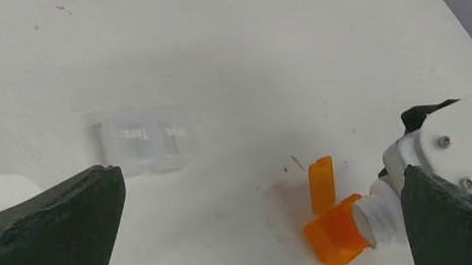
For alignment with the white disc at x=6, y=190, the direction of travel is left.
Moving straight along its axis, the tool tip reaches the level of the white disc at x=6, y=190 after 55 mm.
